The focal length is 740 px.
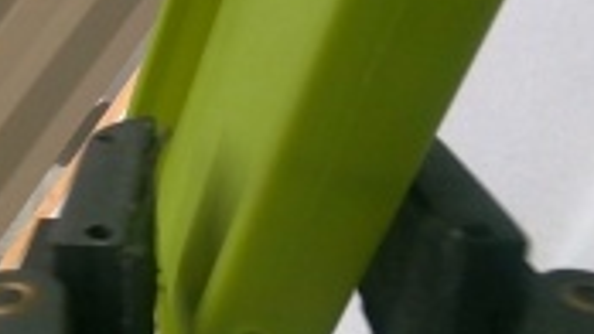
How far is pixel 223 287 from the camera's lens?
0.267 feet

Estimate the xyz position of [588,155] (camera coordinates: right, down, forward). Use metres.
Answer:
(0.074, -0.003, 0.204)

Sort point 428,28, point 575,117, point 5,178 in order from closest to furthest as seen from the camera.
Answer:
point 428,28
point 575,117
point 5,178

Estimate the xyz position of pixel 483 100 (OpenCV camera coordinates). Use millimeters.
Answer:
(57, -21, 244)

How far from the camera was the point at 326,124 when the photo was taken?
73mm

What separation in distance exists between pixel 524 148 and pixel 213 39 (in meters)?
0.121

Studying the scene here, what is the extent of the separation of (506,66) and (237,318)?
0.603 ft

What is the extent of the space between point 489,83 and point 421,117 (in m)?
0.180

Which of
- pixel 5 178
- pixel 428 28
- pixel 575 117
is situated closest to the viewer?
pixel 428 28

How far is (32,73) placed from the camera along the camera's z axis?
142.7 cm

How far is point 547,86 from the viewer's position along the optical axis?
0.228 meters

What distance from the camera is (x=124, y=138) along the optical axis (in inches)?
3.89

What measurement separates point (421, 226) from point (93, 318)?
0.114 feet

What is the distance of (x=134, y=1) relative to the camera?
1.528m

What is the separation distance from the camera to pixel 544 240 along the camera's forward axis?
197mm

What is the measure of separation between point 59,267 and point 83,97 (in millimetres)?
1497

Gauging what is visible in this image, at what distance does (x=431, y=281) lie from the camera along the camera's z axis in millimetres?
77

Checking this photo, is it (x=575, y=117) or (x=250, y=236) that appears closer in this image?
(x=250, y=236)

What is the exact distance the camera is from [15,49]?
1.400m

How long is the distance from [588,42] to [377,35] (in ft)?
0.583

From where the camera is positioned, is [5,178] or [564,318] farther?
[5,178]

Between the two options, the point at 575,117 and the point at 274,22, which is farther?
the point at 575,117

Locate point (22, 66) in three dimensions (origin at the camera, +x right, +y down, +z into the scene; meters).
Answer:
(-0.551, -0.201, 1.415)
